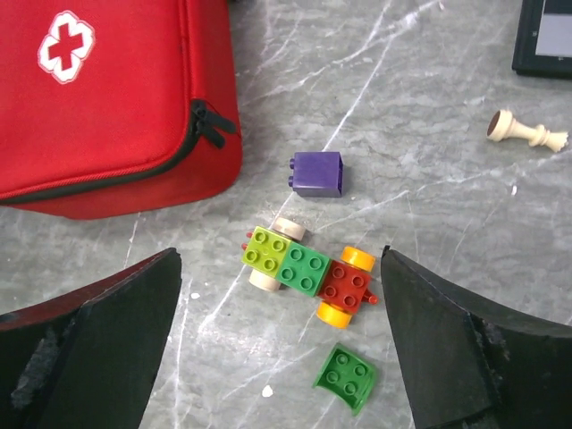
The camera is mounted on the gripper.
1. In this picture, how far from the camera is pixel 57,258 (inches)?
about 14.7 in
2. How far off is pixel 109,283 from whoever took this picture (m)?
about 0.102 m
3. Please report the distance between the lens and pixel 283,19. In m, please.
about 0.365 m
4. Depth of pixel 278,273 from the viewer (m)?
about 0.266 m
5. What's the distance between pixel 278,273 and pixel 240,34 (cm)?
about 26.4 cm
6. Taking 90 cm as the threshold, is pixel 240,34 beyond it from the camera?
no
